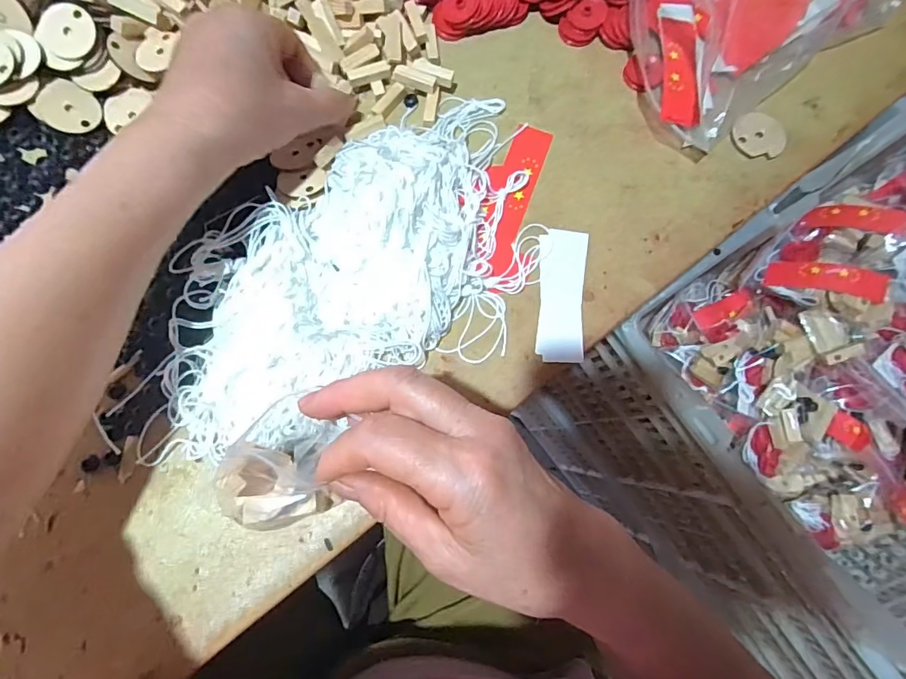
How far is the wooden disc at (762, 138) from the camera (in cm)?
34.7
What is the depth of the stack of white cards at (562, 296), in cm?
32.0
